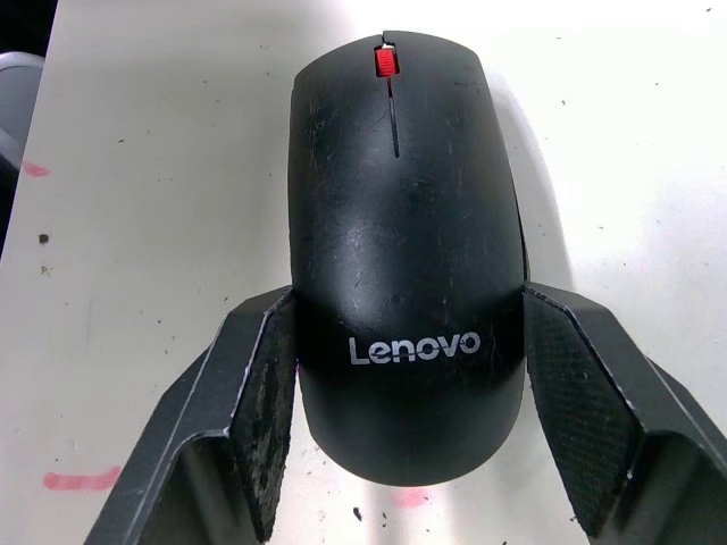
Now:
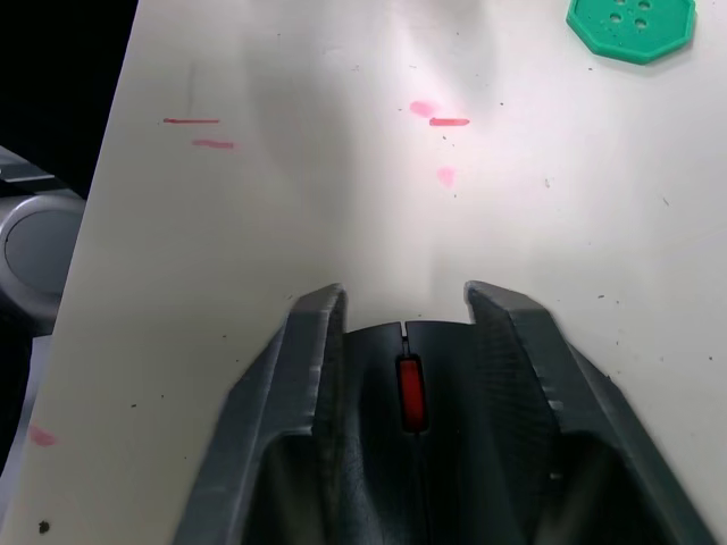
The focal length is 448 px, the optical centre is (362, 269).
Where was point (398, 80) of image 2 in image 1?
out of view
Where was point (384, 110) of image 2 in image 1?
out of view
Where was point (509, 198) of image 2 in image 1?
out of view
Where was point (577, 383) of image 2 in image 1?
on the gripper
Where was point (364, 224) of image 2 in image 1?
out of view
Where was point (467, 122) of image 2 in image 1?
out of view
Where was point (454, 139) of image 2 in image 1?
out of view
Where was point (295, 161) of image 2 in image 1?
out of view
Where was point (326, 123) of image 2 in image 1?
out of view
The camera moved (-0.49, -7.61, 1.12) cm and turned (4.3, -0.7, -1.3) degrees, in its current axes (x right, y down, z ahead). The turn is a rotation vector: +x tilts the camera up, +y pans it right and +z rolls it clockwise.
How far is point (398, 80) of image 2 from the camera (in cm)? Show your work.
In image 1: out of view, so can't triangulate
Estimated depth ~ 17.2 cm
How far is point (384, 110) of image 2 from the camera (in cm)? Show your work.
In image 1: out of view, so can't triangulate
Estimated depth ~ 16.7 cm
